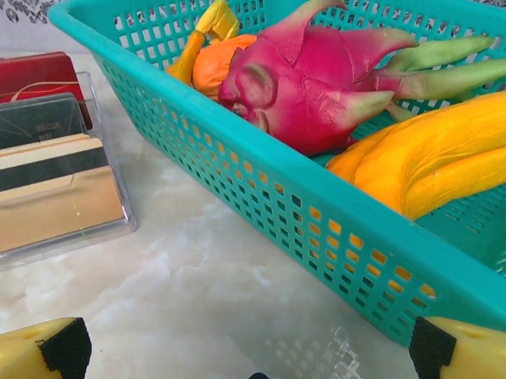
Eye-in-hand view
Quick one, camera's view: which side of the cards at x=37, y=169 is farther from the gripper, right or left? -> left
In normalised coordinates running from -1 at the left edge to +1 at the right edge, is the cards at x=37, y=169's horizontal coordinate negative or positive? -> negative
